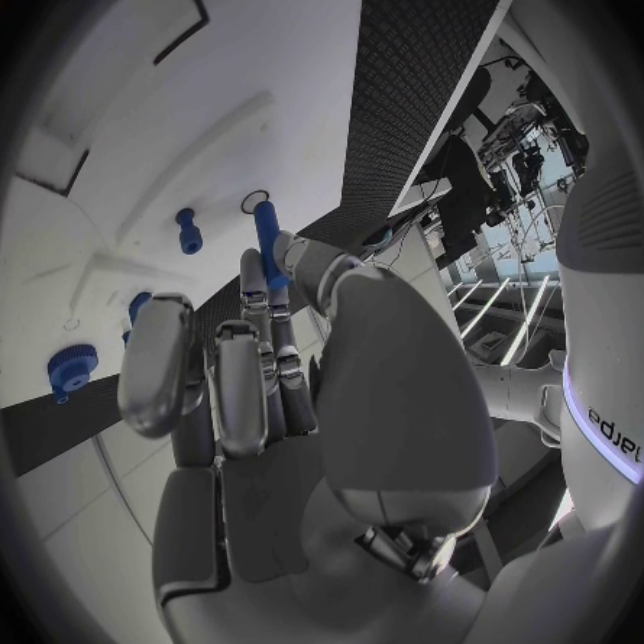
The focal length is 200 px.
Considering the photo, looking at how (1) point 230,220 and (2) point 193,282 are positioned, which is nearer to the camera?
(1) point 230,220

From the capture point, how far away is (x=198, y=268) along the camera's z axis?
0.541ft

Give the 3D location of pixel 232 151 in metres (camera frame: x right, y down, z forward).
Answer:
(-0.050, -0.076, 0.087)

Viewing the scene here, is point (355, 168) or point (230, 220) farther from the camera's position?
point (355, 168)

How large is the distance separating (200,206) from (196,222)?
0.013 m

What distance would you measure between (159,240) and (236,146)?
0.243 ft

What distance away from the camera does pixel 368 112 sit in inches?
4.45

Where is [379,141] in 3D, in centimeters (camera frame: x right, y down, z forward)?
(5.6, -13.9, 15.3)

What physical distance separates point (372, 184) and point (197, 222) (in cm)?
21.9

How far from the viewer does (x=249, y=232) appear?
0.169 metres

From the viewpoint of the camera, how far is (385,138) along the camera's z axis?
153 mm

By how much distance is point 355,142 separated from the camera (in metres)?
0.139

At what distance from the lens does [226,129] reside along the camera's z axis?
7.3cm

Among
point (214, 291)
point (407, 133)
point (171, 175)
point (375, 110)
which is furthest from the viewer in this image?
point (214, 291)

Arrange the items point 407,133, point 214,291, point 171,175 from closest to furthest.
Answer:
point 171,175
point 407,133
point 214,291

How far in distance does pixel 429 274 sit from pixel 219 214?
1.427 meters

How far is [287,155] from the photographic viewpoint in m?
0.114

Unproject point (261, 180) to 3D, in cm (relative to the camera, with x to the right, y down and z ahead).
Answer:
(-4.3, -8.0, 12.1)

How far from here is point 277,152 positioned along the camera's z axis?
0.106 m

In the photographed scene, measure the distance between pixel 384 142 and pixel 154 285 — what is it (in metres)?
0.241

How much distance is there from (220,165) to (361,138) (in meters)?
0.116

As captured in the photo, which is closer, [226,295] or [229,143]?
[229,143]

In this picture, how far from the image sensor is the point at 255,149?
0.095 metres
